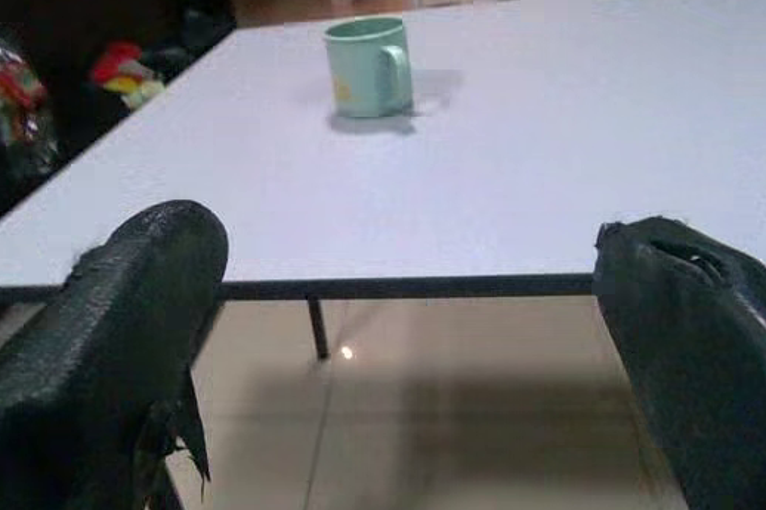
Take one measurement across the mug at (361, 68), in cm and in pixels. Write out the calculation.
True span: about 7.1 cm
Edge pixels: (332, 73), (409, 62)
Apparent span = sqrt((409 - 332)^2 + (73 - 62)^2) = 78 px
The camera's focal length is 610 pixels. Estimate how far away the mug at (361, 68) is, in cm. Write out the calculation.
Distance from the camera = focal length * true span / apparent span = 610 * 7.1 / 78 = 55.5 cm
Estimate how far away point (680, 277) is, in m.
0.079
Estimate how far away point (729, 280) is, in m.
0.072
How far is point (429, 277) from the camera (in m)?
0.329
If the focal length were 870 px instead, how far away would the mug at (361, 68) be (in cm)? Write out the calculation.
Distance from the camera = focal length * true span / apparent span = 870 * 7.1 / 78 = 79.2 cm
